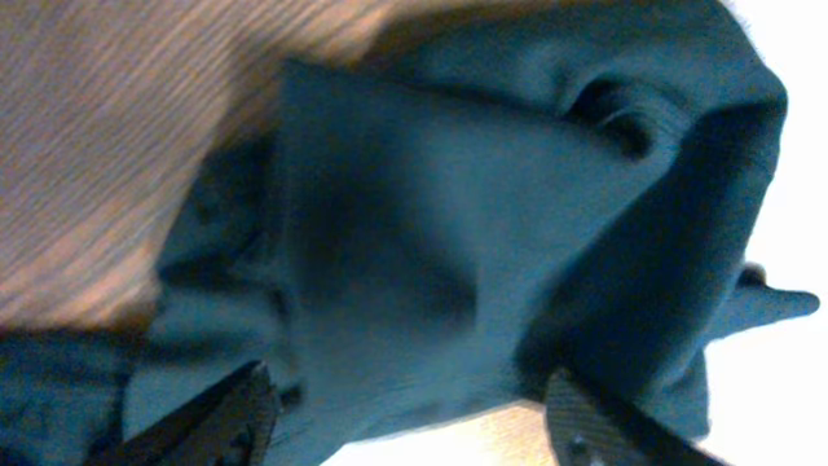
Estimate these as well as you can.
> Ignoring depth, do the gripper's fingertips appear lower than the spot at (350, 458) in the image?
no
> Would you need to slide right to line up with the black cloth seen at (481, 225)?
yes
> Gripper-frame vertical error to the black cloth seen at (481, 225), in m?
0.027 m up
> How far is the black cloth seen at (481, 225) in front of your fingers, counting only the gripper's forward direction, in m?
about 0.029 m
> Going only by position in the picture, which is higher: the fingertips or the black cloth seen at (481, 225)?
the black cloth seen at (481, 225)
